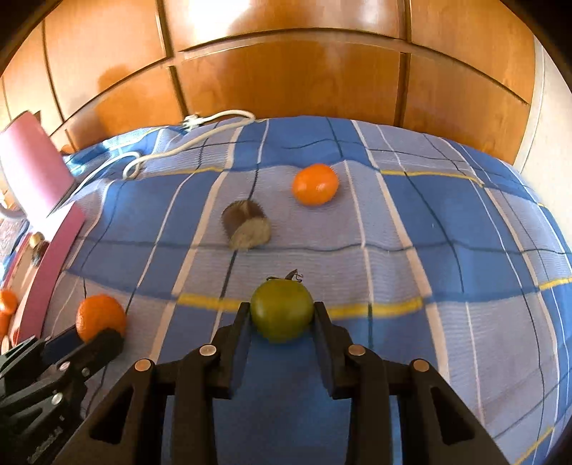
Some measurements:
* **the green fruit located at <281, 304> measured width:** 32 mm.
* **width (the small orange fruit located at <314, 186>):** 40 mm.
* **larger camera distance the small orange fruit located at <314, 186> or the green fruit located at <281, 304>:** The small orange fruit.
